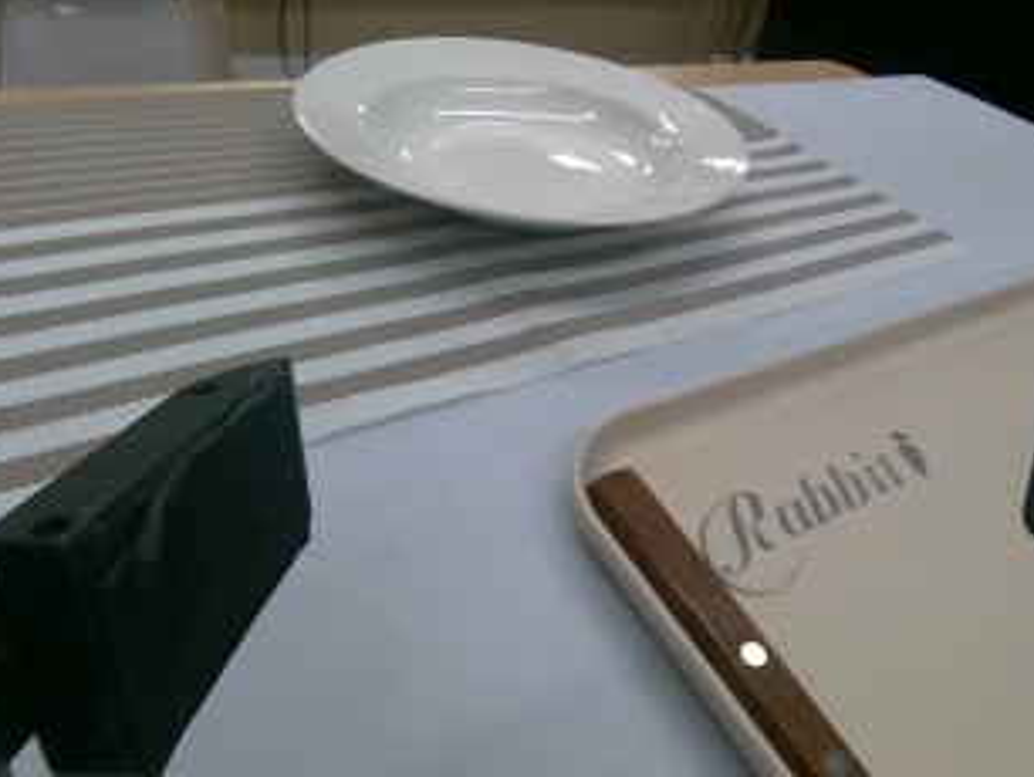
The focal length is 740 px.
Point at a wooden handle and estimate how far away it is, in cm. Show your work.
Location: (711, 616)
Edges: (701, 648), (745, 615)
Apparent span = √((745 − 701)² + (648 − 615)²) = 55 px
True span ≈ 1.3 cm
Distance = focal length × true span ÷ apparent span = 740 × 1.3 ÷ 55 = 17.5 cm
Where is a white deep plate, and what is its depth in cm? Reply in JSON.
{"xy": [522, 133], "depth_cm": 39.6}
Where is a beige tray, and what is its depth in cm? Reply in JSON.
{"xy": [974, 673], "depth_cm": 19.0}
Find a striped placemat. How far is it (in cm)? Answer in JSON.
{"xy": [133, 241], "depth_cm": 27.6}
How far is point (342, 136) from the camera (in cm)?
30.9
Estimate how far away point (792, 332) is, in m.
0.305
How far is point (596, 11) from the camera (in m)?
1.708
